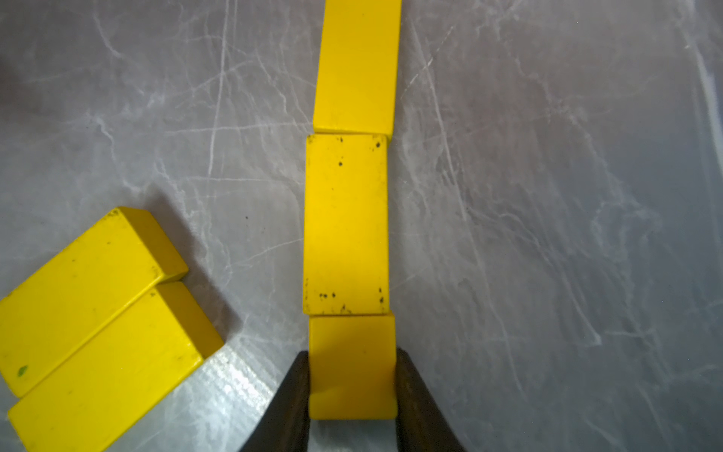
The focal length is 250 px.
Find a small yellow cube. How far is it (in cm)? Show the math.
Pixel: (351, 336)
Opposite edges: (309, 366), (395, 366)
Apparent size = 395 - 309 = 86 px
True size ≈ 2.9 cm
Depth = focal length · true size / apparent size = 250 · 2.9 / 86 = 8.4 cm
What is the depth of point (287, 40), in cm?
11.6
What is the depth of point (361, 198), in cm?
9.4
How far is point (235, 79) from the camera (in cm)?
11.4
